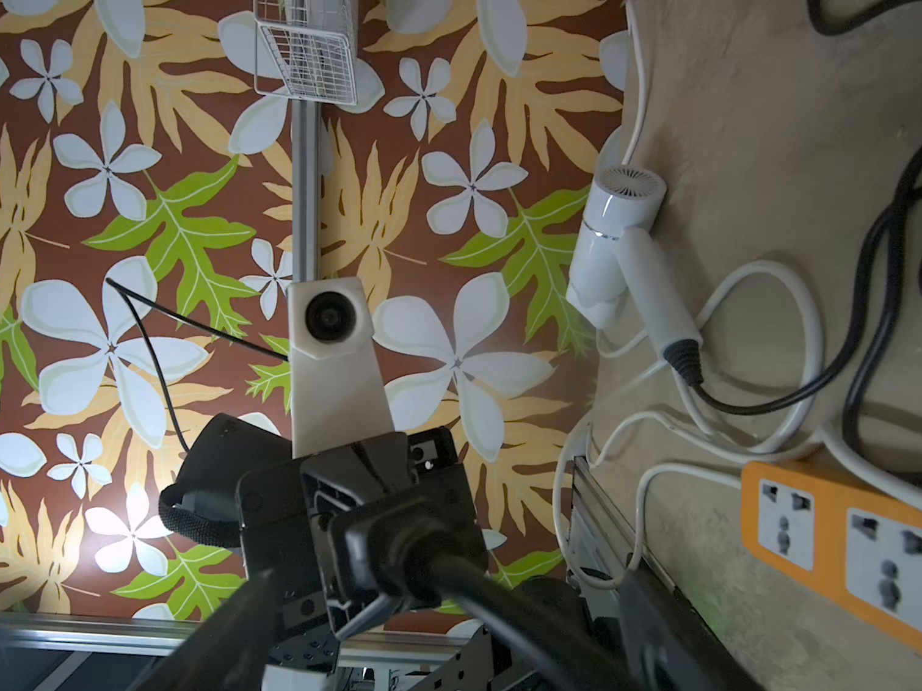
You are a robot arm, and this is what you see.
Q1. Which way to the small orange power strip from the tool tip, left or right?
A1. Right

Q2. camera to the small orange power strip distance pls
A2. Roughly 154 millimeters

